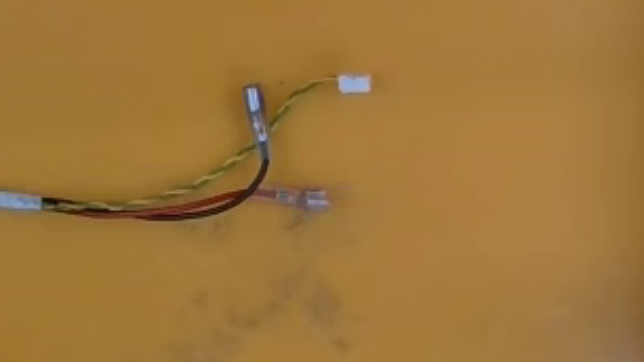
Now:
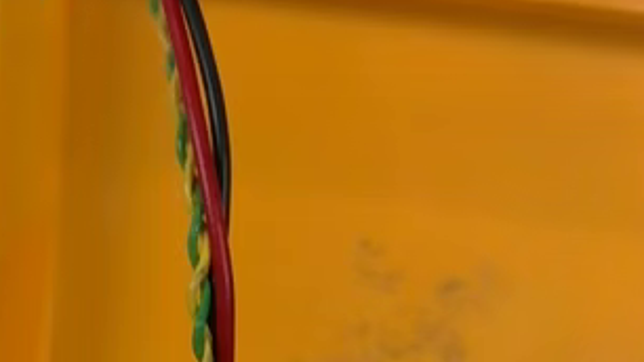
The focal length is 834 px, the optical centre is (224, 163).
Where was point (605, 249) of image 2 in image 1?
[487, 124]
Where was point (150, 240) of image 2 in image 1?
out of view
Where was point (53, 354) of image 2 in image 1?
out of view
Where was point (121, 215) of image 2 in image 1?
out of view
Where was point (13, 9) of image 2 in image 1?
out of view
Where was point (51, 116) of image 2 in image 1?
out of view
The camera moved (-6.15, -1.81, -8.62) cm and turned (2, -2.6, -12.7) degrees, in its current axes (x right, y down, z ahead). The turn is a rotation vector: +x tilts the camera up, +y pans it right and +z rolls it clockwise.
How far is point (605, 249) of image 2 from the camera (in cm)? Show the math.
Match in image 1: (487, 124)
Lens distortion: small
Without the rotation = (487, 124) rotated by (-2, 2.6, 12.7) degrees = (528, 216)
Disparity in x = 528 - 605 = -77 px
Pixels from centre = 528 - 224 = 304 px
Depth = (focal length × move right - pixels from centre × move ahead) / disparity = (834 × (-6.15) - 304 × (-8.62)) / (-77) = (-5129.1 - (-2620.48)) / (-77) = -2508.62 / (-77) = 32.6 cm
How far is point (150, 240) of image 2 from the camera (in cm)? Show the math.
Match in image 1: out of view, so can't triangulate
Depth by eye ≈ 34.0 cm
